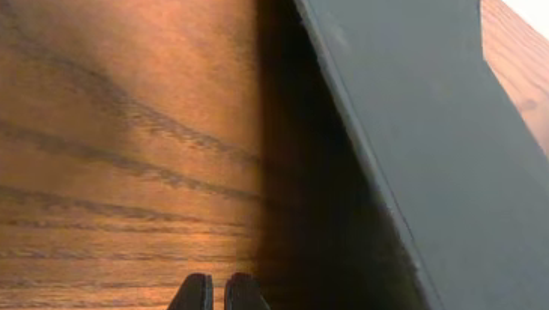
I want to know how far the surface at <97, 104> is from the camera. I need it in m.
Approx. 0.124 m
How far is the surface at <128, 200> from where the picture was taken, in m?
Approx. 0.130 m
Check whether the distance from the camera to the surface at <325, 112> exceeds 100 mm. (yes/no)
Yes
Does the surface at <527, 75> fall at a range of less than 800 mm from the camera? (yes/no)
Yes
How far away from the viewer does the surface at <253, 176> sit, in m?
Approx. 0.166 m
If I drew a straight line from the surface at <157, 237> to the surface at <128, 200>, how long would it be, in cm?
Approx. 1.4 cm
